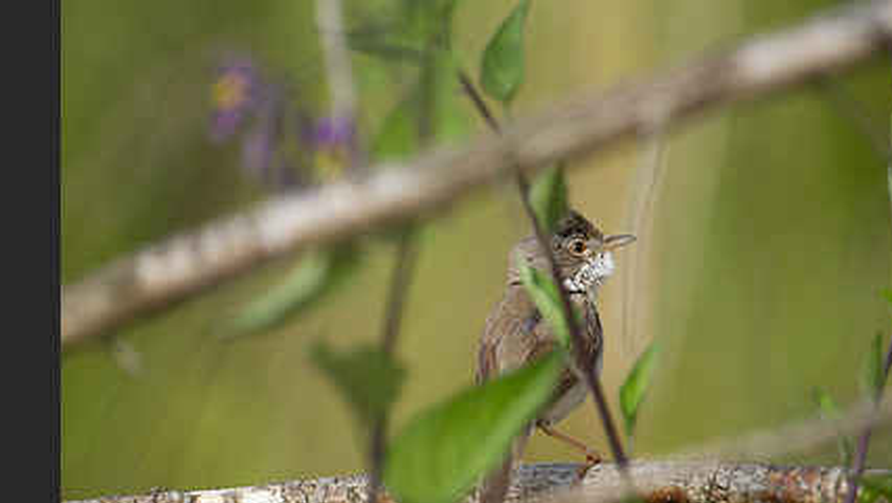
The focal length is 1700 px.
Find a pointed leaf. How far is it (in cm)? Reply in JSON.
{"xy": [465, 439], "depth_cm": 47.7}
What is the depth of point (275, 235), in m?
0.480
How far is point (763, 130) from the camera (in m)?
1.167
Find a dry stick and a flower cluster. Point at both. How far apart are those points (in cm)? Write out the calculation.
Dry stick: at (526, 493), depth: about 78.3 cm
Flower cluster: at (277, 128), depth: about 66.5 cm
Offset in the image plane: about 18.4 cm
Depth offset = 78.3 - 66.5 = 11.8 cm
Distance = sqrt(offset in the image plane^2 + depth offset^2) = sqrt(18.4^2 + 11.8^2) = 21.9 cm
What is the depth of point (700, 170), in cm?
110.3
